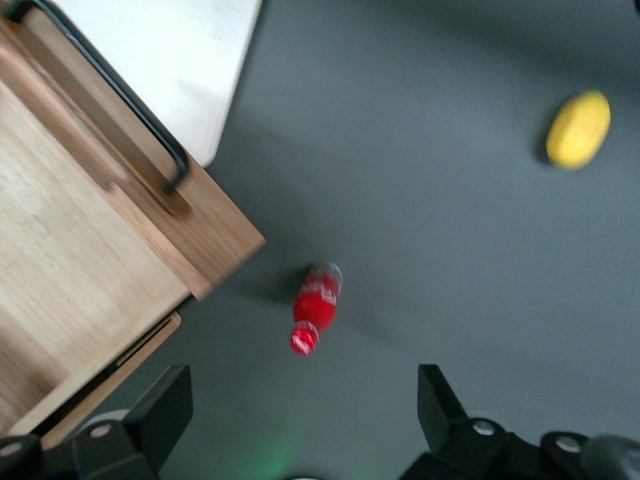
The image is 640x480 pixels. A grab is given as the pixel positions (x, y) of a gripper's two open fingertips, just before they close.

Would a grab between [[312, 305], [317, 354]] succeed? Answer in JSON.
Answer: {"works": true}

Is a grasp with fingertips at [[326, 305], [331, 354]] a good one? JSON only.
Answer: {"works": false, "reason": "slips"}

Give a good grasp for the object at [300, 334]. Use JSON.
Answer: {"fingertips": [[277, 313], [337, 339]]}

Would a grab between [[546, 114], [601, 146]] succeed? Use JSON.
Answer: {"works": true}

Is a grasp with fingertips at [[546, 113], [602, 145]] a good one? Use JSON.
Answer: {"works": true}

